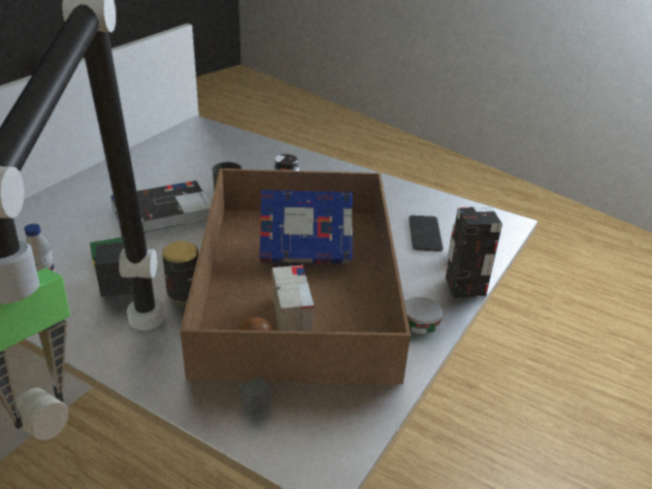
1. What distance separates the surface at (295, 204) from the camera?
1.48 m
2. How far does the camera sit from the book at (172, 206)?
1.64 m
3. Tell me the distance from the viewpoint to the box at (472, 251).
1.37 m
